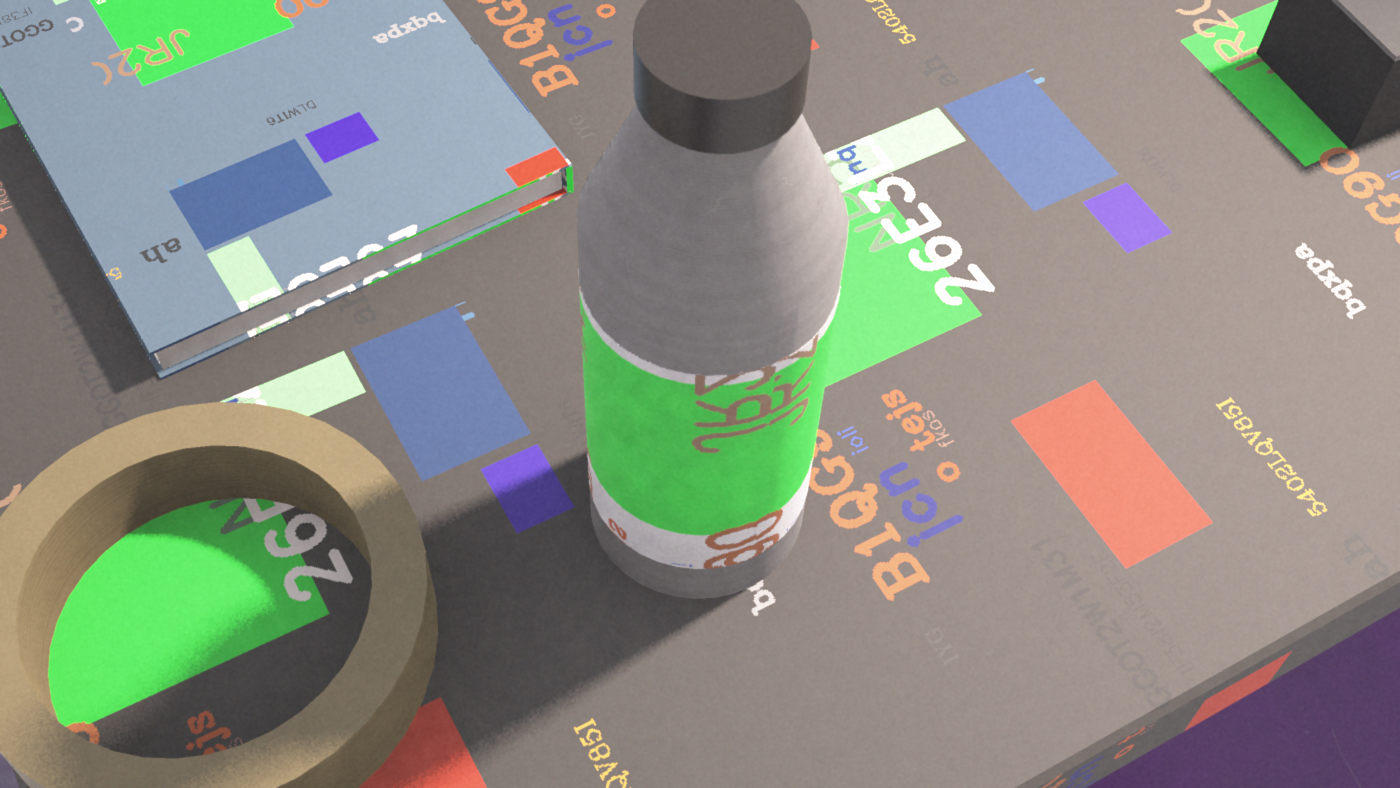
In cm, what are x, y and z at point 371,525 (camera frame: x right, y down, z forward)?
(-7.4, 2.9, 37.3)

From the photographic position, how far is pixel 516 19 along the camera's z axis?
1.634 feet

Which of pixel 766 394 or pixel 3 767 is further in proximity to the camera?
pixel 3 767

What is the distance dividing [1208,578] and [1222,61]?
0.177m

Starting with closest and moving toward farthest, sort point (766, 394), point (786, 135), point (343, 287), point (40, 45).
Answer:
1. point (786, 135)
2. point (766, 394)
3. point (343, 287)
4. point (40, 45)

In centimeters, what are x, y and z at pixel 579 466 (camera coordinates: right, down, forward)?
(-3.0, 1.8, 41.1)

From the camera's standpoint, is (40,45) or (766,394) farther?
(40,45)

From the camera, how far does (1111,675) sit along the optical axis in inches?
15.11

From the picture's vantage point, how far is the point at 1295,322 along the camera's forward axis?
0.443 meters

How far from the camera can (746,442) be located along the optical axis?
0.337 m

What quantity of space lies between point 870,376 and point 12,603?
0.691 ft

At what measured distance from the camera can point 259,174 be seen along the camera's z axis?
445 millimetres

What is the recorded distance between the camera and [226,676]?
0.377 m

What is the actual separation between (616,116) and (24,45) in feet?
0.551

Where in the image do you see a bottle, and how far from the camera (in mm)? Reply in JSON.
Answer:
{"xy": [708, 298], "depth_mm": 299}

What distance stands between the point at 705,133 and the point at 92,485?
18.2 cm

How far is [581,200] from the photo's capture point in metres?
0.316

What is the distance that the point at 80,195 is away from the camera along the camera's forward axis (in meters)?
0.439
